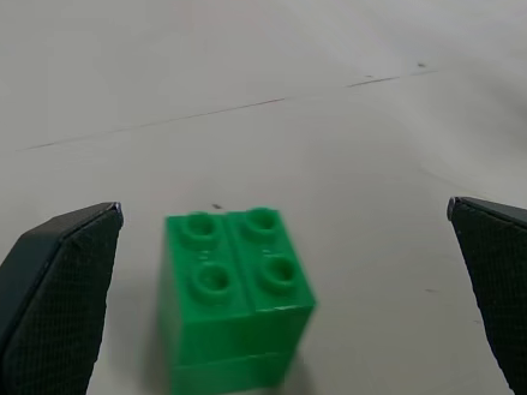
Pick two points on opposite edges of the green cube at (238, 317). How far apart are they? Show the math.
True span: about 5.1 cm
Opposite edges: (225, 213), (247, 389)
Span in the image = sqrt((247 - 225)^2 + (389 - 213)^2) = 177 px
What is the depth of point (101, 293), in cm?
8.9
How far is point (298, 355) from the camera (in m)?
0.148
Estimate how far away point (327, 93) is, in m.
0.283
